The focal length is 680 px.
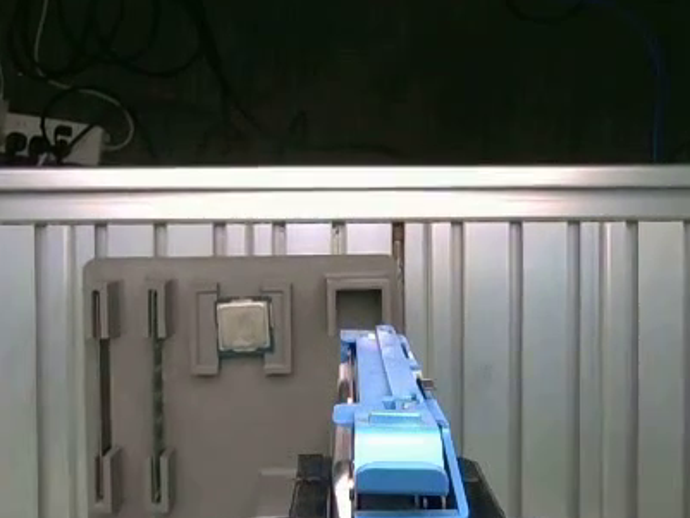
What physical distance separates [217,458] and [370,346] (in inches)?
10.32

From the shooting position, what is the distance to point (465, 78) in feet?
4.184

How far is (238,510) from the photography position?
0.458 m

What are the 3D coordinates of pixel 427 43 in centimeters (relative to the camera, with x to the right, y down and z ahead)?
(15.7, -40.8, 127.0)

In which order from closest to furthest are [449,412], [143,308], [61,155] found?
1. [143,308]
2. [449,412]
3. [61,155]

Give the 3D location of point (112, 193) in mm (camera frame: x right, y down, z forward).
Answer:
(-156, -44, 453)

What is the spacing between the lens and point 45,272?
45.6cm

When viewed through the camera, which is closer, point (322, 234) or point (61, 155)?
point (322, 234)

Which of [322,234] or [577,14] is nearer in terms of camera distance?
[322,234]

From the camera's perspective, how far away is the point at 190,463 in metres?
0.455

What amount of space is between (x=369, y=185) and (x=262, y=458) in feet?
0.638

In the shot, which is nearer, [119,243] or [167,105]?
[119,243]

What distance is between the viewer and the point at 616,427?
0.469m

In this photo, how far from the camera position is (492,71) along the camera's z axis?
127.6cm

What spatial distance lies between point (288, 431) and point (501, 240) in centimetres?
19.1

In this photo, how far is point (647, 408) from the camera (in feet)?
1.537

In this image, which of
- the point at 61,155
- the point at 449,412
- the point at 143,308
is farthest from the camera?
the point at 61,155

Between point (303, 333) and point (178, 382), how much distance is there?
0.089 meters

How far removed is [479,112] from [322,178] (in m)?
0.896

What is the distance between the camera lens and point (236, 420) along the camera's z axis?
453 millimetres

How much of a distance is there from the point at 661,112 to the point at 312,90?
0.670 metres

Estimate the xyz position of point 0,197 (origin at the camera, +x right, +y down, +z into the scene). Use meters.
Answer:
(-0.231, -0.042, 0.451)

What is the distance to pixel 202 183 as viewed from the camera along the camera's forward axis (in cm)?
45.4
